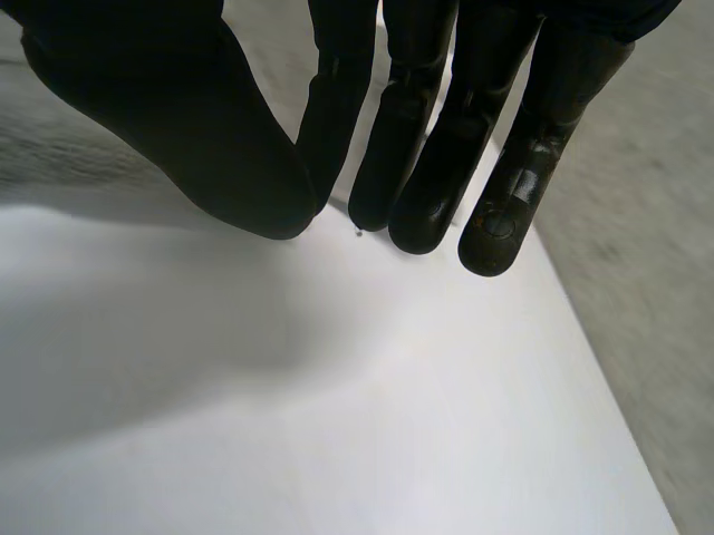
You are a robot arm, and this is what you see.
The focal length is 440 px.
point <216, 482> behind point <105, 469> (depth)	0.022 meters.
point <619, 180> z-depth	0.575 meters.
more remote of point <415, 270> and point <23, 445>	Point <415, 270>.
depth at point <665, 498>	0.544 meters.
